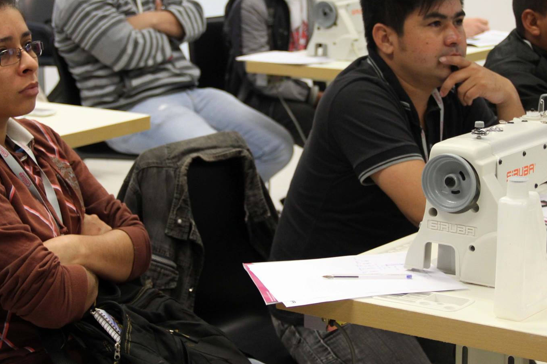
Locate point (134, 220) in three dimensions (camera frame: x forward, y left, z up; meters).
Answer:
(1.74, 0.27, -0.07)

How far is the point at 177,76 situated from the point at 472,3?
3.33 metres

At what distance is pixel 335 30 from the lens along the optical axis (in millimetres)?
3627

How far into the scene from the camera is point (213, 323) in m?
2.02

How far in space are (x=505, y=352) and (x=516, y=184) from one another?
23cm

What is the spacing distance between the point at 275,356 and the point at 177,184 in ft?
1.38

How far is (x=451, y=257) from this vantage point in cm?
141

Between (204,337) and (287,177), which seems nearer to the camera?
(204,337)

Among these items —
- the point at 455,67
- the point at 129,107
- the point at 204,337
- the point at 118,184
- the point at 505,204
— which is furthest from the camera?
the point at 118,184

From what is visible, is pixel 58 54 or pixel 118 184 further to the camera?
pixel 118 184

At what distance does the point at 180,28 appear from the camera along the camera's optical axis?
3.50 meters

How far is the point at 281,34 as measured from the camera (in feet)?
13.2

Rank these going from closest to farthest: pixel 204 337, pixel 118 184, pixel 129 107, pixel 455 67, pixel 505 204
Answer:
pixel 505 204, pixel 204 337, pixel 455 67, pixel 129 107, pixel 118 184

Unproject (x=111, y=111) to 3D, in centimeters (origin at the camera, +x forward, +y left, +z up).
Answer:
(277, 51, 22)

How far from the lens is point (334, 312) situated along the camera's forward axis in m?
1.31

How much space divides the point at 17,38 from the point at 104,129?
0.98 metres

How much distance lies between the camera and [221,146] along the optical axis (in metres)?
1.98

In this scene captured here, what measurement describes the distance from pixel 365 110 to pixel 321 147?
0.44 ft

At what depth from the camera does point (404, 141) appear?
5.55 feet

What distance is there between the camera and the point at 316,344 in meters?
1.75

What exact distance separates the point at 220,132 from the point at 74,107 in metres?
1.00

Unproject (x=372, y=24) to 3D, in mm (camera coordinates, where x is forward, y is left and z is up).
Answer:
(1903, -213, 341)

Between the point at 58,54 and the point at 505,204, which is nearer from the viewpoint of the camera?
the point at 505,204
